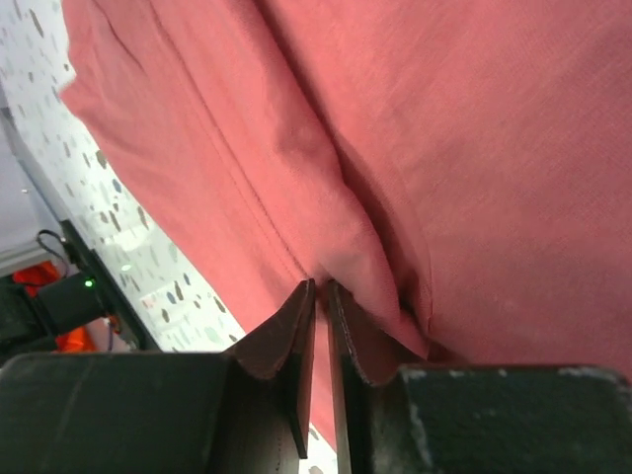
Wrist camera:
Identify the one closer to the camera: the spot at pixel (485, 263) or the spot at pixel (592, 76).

The spot at pixel (592, 76) is closest.

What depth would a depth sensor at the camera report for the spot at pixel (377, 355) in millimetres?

Around 79 millimetres.

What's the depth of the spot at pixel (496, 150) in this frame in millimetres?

It's roughly 86 millimetres from the lens.

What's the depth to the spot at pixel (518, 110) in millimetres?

Roughly 80 millimetres.

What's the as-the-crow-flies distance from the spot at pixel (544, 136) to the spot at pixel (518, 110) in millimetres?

approx 8 millimetres

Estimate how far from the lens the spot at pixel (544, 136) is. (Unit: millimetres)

The depth is 78 millimetres.

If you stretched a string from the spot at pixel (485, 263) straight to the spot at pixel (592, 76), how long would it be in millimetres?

46 millimetres

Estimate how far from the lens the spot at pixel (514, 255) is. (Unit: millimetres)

Close to 92 millimetres.

